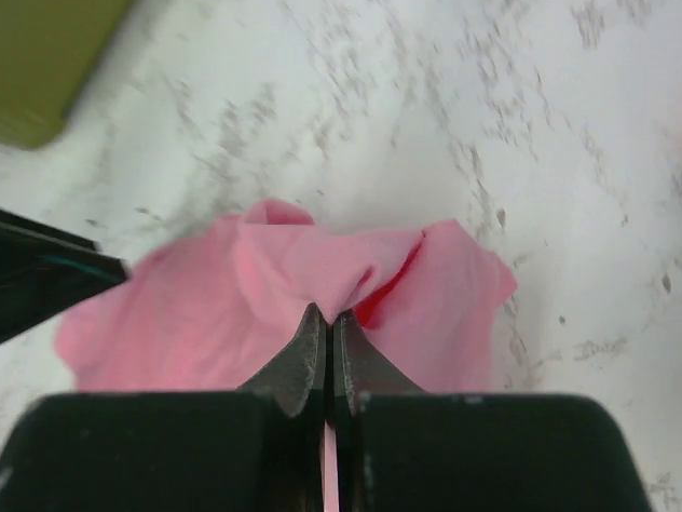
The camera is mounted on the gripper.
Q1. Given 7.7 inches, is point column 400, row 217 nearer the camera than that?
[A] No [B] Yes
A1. [A]

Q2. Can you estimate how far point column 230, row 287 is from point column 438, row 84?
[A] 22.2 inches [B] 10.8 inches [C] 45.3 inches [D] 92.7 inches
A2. [B]

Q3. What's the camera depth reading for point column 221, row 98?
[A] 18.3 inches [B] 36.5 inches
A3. [A]

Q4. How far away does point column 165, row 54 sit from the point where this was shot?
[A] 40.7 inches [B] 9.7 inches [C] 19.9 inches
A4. [C]

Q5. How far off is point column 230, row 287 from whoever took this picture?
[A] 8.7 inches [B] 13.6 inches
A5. [B]

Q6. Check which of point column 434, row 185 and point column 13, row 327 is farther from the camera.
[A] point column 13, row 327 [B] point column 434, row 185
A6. [B]

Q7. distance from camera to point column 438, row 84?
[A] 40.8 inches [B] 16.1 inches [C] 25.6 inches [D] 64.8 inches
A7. [B]

